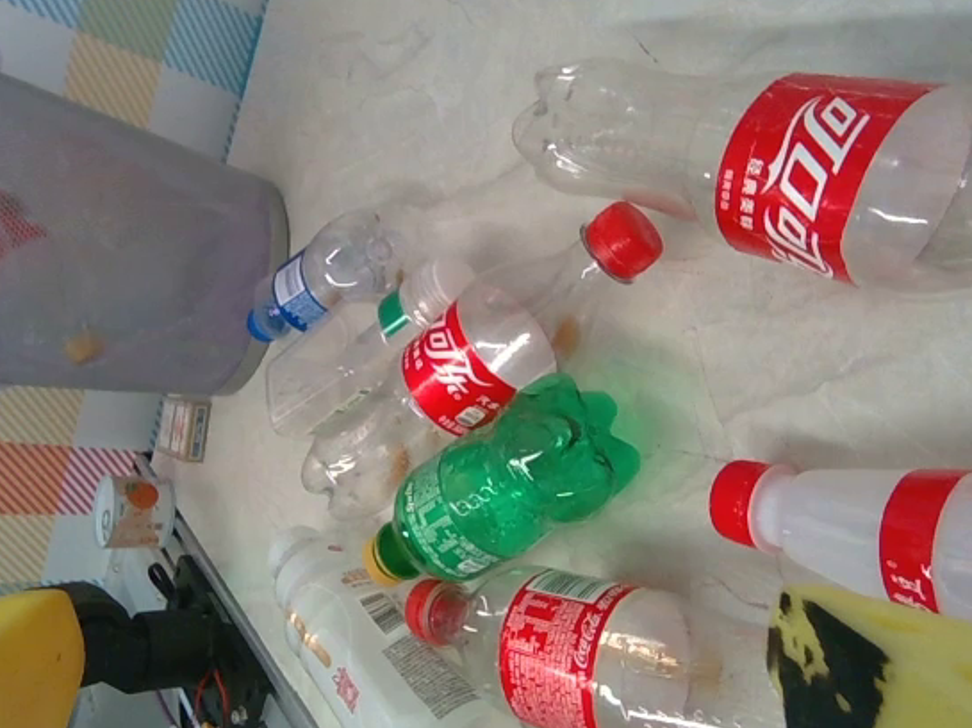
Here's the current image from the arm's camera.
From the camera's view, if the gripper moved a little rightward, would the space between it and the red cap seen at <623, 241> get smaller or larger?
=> smaller
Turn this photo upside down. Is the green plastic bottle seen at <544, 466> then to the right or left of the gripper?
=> left
